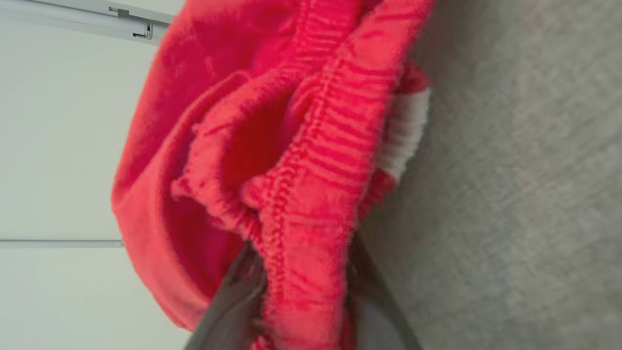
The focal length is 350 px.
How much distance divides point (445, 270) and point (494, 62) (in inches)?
1.84

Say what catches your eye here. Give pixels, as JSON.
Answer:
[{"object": "ribbed elastic waistband", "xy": [319, 165]}]

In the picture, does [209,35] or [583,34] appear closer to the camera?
[583,34]

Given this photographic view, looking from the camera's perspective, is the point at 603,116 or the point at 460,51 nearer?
the point at 603,116

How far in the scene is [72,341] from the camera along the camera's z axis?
95.3 centimetres

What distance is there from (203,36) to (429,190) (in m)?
0.070

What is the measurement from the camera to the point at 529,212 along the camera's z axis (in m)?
0.069

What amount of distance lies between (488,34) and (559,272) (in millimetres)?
48

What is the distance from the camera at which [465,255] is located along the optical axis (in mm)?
81

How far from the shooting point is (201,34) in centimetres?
9.4

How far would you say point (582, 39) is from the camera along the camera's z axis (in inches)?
2.39

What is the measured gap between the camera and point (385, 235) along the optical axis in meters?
0.101

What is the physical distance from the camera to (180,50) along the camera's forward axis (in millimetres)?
94

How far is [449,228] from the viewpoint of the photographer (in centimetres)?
8.4

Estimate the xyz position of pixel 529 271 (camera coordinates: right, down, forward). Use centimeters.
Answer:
(4.3, 1.9, 7.0)

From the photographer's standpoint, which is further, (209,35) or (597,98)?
(209,35)

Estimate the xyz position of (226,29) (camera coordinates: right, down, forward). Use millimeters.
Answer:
(-22, -38, 95)
